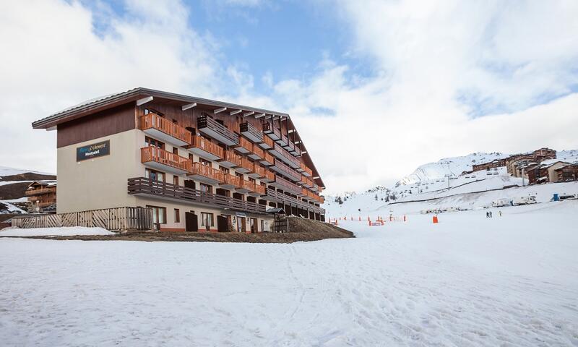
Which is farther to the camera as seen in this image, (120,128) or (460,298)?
(120,128)

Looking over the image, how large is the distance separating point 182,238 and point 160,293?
12.6 m

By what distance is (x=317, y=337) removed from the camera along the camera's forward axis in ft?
17.6

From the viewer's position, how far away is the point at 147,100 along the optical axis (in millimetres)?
23797

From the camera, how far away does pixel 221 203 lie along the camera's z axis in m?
31.8

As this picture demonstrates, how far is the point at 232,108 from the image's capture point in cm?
3459

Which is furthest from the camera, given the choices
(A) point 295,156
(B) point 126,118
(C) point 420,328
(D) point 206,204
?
(A) point 295,156

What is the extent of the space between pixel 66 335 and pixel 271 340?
273 centimetres

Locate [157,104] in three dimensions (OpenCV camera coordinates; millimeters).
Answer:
(-9670, -5088, 26484)

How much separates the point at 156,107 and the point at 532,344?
26.0m

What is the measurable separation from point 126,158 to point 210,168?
27.7ft

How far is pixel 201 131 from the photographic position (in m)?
31.5

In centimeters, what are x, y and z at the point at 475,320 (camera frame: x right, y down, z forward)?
(319, 251, 612)

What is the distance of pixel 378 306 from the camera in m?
7.17

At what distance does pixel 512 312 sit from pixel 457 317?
3.92 ft

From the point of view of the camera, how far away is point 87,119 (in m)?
26.0

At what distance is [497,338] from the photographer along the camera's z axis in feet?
17.1

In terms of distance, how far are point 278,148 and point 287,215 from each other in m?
9.21

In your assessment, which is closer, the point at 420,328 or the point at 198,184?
the point at 420,328

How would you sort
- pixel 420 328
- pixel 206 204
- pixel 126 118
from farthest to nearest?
pixel 206 204
pixel 126 118
pixel 420 328

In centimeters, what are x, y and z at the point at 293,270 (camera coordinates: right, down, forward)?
(15, 310, 1154)

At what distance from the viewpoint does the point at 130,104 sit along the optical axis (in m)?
24.3

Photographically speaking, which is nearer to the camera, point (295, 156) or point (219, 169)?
point (219, 169)
